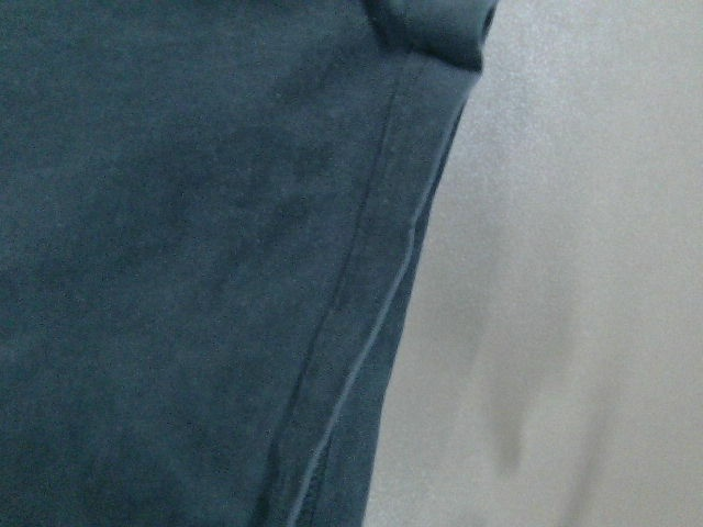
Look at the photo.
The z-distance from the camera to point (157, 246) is 14.6 cm.
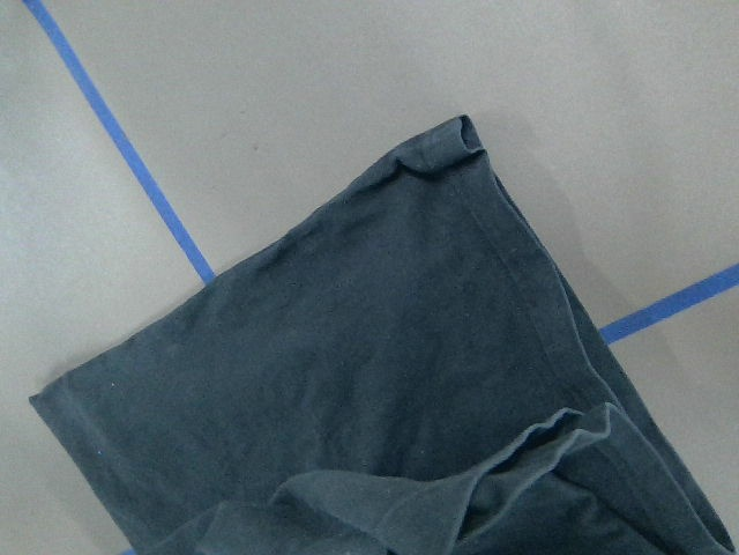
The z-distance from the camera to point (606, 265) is 26.9 cm.
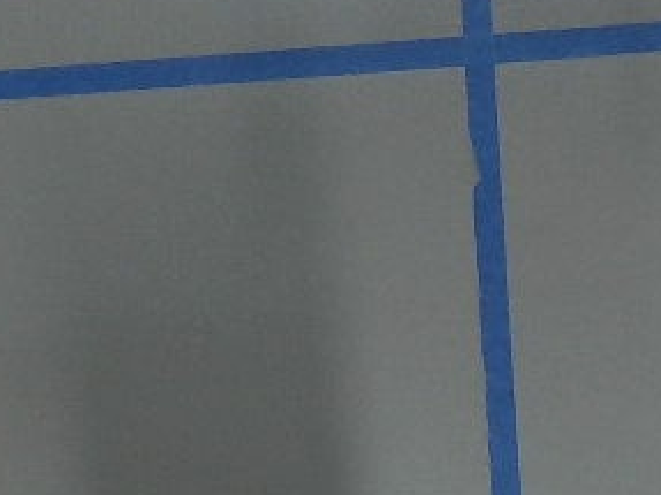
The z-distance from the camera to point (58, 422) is 37.6 cm.
